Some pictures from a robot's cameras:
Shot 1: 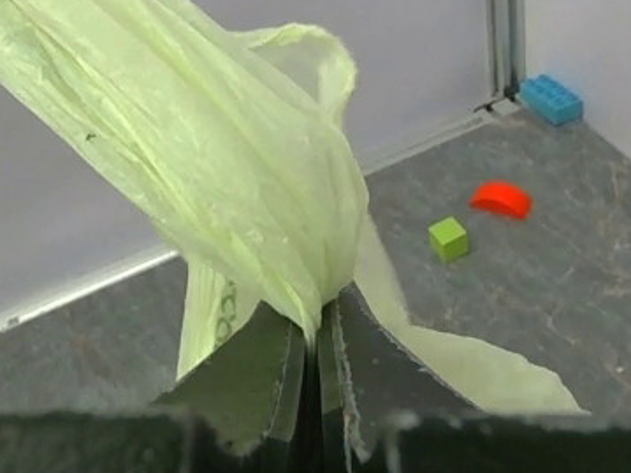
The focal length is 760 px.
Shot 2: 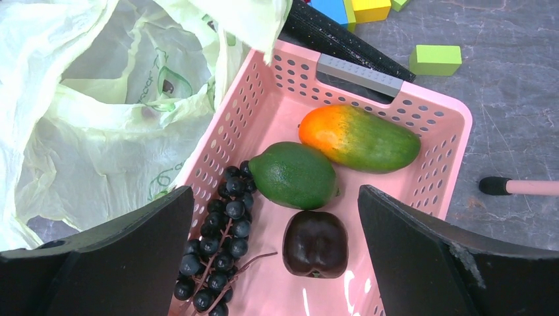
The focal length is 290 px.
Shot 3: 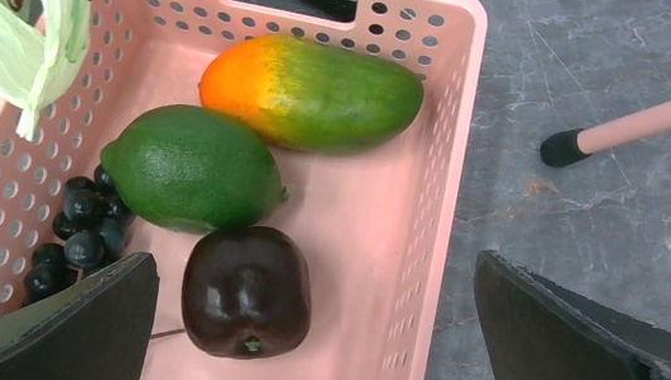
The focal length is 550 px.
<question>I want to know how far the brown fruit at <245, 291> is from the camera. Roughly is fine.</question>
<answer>Approximately 9 in.</answer>
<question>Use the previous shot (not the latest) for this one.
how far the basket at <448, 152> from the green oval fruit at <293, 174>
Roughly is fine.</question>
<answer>Looks like 5 in.</answer>
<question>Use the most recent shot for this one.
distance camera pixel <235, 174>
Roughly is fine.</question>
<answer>Approximately 10 in.</answer>
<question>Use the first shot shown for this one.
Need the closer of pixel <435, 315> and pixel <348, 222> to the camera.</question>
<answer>Pixel <348, 222> is the nearer one.</answer>
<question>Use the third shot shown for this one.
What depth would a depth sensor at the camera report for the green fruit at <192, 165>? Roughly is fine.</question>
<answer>Roughly 10 in.</answer>
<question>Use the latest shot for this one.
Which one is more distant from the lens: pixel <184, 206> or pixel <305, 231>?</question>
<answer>Pixel <305, 231> is deeper.</answer>
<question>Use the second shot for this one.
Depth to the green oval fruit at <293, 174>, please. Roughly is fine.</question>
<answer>About 10 in from the camera.</answer>
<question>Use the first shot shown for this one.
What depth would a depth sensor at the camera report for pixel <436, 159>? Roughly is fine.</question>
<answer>Maybe 30 in.</answer>
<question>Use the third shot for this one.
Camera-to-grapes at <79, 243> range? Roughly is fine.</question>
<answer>10 in, roughly.</answer>
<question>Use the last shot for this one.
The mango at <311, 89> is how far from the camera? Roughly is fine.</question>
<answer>Its depth is about 11 in.</answer>
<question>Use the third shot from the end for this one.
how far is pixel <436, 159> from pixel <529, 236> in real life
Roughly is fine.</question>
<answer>Around 5 in.</answer>
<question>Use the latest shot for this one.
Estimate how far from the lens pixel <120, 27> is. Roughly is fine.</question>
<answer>I'd estimate 13 in.</answer>
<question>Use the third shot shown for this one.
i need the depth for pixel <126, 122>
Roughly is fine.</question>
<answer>It's about 13 in away.</answer>
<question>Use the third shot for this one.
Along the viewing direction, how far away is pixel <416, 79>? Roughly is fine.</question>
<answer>Looks like 12 in.</answer>
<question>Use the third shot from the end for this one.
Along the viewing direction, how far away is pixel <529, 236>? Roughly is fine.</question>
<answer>It's 26 in away.</answer>
